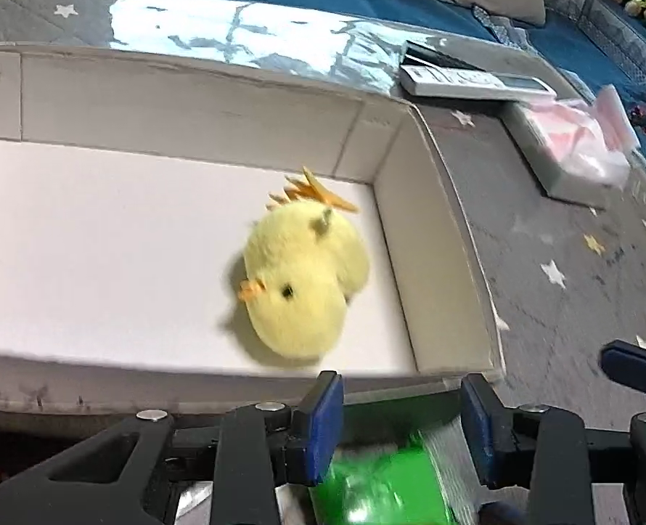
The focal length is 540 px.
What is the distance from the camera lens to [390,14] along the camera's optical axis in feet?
4.525

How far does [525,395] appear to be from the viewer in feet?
0.972

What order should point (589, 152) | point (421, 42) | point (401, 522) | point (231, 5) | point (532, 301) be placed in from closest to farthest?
1. point (401, 522)
2. point (532, 301)
3. point (589, 152)
4. point (231, 5)
5. point (421, 42)

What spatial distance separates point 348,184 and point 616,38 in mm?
2033

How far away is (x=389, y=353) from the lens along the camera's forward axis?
0.930ft

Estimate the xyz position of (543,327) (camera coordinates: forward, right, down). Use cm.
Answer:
(33.6, 14.5, 4.4)

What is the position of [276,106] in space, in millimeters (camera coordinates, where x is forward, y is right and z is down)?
(313, -30, -93)

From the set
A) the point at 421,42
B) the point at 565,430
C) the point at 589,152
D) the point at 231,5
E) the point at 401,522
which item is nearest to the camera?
the point at 565,430

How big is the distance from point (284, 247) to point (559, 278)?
23.2cm

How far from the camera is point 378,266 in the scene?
32.3 cm

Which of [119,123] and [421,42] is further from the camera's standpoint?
[421,42]

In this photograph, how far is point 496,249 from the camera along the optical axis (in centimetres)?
37.2

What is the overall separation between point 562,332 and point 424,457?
0.164 meters

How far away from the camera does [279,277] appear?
9.51 inches

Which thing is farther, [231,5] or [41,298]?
[231,5]

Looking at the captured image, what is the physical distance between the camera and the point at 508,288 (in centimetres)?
35.0

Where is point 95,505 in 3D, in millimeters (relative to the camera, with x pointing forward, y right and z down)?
(67, -34, 34)

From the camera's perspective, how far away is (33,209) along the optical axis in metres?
0.272

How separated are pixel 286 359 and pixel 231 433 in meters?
0.171

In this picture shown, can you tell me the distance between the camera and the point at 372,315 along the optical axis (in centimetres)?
29.7

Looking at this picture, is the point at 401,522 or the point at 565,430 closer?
the point at 565,430

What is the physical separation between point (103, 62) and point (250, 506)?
271mm
